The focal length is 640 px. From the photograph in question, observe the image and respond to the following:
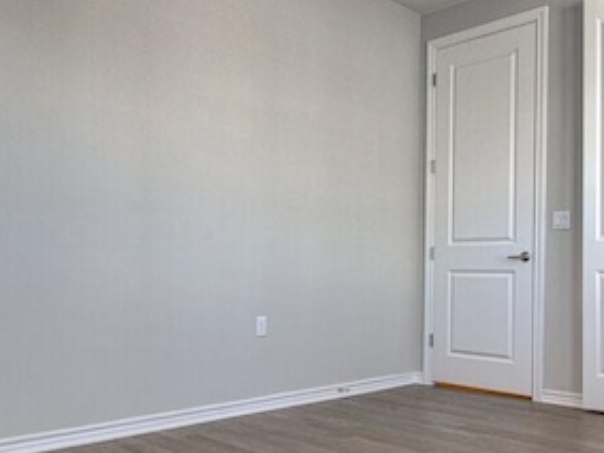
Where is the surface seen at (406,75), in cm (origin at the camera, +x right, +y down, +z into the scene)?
(80, -112, 482)

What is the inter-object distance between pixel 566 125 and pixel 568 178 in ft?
1.13

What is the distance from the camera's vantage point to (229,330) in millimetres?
3627

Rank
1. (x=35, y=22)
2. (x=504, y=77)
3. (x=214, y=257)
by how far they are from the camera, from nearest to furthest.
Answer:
(x=35, y=22), (x=214, y=257), (x=504, y=77)

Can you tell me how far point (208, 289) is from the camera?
355cm

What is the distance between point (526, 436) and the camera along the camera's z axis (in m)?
3.03

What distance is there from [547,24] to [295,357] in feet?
8.82

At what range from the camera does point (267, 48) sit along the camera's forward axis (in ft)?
12.9

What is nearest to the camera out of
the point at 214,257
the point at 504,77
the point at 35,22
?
the point at 35,22

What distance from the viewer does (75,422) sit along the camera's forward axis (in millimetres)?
3036

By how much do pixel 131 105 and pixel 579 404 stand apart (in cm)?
308

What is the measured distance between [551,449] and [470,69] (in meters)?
2.79

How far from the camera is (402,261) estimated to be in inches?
184

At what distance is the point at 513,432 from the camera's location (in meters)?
3.12

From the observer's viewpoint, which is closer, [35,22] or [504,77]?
[35,22]

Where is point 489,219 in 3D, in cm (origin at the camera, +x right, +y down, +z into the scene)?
(132, -5, 436)

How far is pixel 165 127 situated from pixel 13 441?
1.64m

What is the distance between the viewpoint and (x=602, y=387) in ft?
11.7

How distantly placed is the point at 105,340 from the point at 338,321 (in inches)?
62.1

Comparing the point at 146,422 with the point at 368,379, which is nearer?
the point at 146,422

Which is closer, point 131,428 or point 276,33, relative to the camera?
point 131,428

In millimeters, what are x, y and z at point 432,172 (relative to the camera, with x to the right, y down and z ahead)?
(988, -401, 4754)

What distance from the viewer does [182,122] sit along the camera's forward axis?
3509mm
